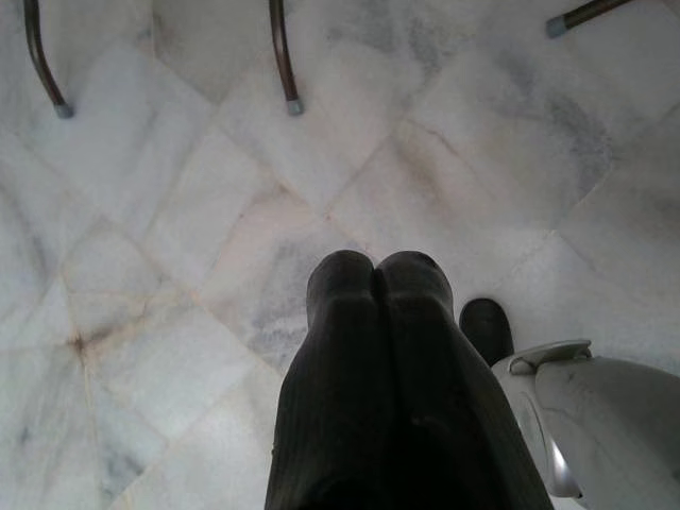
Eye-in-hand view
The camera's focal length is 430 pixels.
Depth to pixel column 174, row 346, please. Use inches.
That's 28.4 in.

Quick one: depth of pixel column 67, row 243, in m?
0.785 m from the camera.

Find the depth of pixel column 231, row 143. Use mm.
710 mm.

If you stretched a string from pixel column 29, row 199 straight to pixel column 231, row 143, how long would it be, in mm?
approx 425 mm

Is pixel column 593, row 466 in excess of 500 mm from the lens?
no

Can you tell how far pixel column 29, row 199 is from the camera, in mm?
About 814 mm from the camera.

